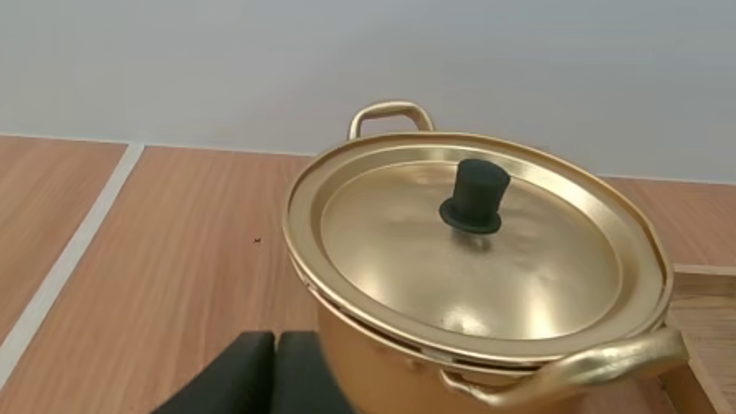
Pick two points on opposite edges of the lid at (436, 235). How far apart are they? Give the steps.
Real span ≈ 16.5 cm
Opposite edges: (295, 183), (660, 317)
Span in the image = √((660 − 295)² + (317 − 183)²) = 389 px
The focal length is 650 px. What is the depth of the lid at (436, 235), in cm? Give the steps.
Depth = focal length × real span / span in the image = 650 × 16.5 / 389 = 27.6 cm
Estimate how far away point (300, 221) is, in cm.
28.2
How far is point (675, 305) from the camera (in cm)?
35.3
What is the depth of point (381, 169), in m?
0.329
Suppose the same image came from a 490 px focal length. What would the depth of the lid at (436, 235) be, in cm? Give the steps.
Depth = focal length × real span / span in the image = 490 × 16.5 / 389 = 20.8 cm
